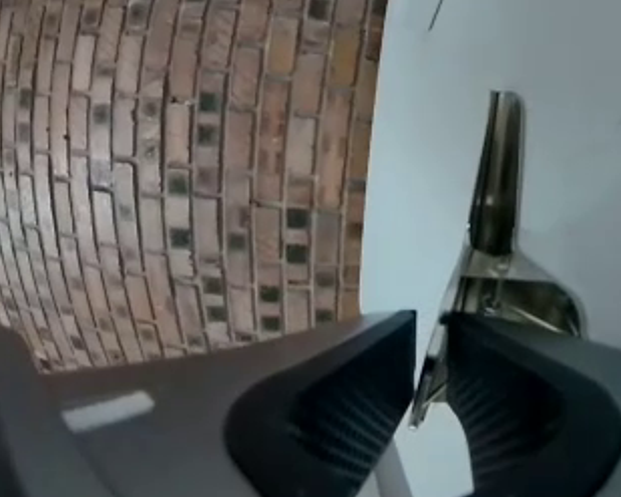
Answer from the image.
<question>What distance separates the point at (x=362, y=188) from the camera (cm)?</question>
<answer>Around 60.2 centimeters.</answer>
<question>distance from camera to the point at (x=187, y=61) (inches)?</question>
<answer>Its depth is about 20.9 inches.</answer>
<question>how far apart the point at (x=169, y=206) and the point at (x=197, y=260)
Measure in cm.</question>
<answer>12.3 centimeters</answer>
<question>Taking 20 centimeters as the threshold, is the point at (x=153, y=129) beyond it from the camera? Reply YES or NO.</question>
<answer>YES</answer>
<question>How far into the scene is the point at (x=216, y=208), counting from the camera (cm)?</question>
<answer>Somewhere near 63.8 centimeters.</answer>
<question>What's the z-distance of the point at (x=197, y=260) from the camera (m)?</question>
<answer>About 0.688 meters.</answer>
